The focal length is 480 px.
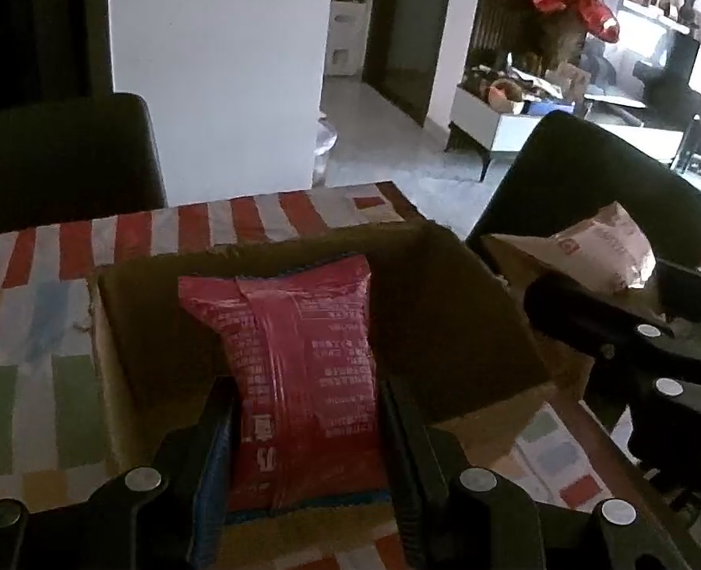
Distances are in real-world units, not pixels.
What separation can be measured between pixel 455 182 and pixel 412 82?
1.085 metres

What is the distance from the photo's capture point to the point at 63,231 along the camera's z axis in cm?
49.7

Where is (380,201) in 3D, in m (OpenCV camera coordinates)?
(0.041, -0.112, 0.639)

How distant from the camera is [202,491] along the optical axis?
0.249ft

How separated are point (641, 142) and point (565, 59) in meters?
0.820

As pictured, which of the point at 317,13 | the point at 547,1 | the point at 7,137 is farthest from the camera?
the point at 547,1

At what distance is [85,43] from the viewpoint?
99.8 cm

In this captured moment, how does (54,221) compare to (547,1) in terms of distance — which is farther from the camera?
(547,1)

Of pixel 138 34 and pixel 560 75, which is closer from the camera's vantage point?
pixel 138 34

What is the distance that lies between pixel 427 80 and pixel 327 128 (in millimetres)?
1229

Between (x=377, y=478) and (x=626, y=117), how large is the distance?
11.210 feet

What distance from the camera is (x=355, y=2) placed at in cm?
306.3

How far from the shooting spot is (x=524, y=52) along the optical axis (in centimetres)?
238.5

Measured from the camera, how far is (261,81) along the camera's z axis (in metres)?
1.265

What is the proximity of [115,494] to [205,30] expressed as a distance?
129.1 centimetres

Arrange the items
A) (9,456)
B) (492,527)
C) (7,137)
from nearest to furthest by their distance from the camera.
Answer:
(492,527), (9,456), (7,137)

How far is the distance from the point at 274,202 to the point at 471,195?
1.868 m

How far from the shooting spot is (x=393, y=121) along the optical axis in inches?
113.81

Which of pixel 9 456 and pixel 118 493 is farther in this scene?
pixel 9 456

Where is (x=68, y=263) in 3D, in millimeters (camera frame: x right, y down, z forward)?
(-309, -22, 461)

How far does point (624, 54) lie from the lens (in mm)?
2781

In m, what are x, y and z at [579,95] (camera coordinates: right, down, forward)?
(1.341, -1.068, 2.379)

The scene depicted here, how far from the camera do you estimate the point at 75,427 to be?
1.059ft
